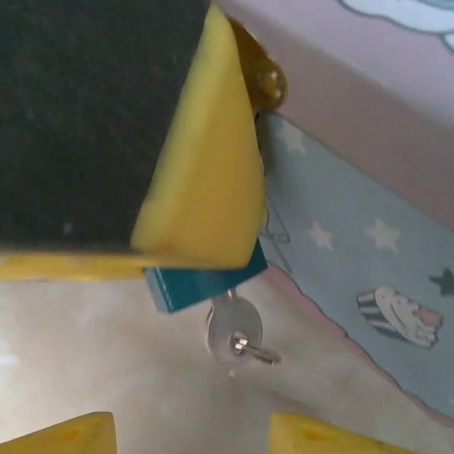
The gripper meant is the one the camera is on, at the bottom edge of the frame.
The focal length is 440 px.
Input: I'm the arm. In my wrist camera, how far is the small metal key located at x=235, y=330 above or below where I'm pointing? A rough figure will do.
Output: Up 1 in
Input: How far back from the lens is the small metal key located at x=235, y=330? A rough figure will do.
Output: Around 3 in
